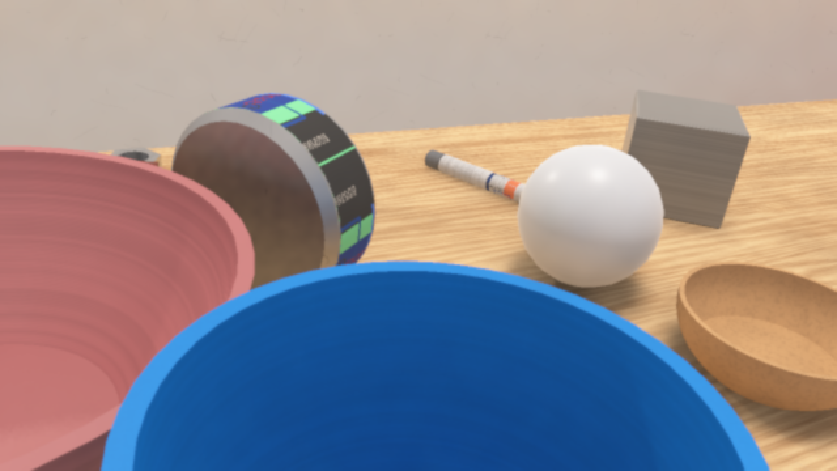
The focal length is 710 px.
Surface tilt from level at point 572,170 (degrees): 36
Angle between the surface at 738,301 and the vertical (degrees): 34
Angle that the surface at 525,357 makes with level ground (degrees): 85
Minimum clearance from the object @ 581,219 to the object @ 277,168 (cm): 7
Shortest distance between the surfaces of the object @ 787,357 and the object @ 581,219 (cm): 2
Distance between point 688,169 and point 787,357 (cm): 14
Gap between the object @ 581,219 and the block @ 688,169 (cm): 6
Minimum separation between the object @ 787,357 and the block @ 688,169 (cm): 9
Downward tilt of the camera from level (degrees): 28
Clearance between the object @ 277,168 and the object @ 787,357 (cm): 13
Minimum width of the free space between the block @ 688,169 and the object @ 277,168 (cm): 18
